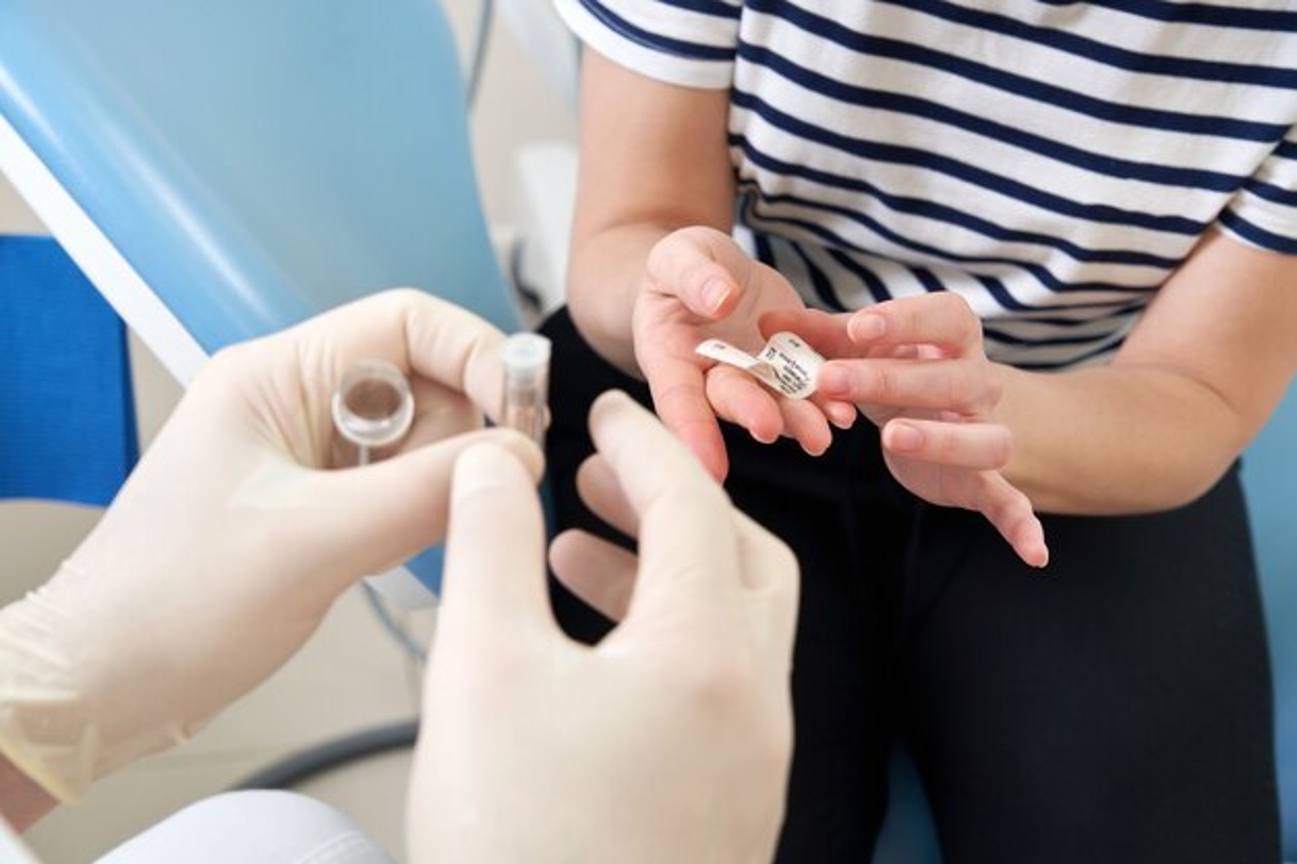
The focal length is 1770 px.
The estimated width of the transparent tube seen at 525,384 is 1.4 centimeters.
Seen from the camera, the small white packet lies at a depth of 62.8 centimeters.
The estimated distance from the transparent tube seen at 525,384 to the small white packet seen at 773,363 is 9.6 centimeters.
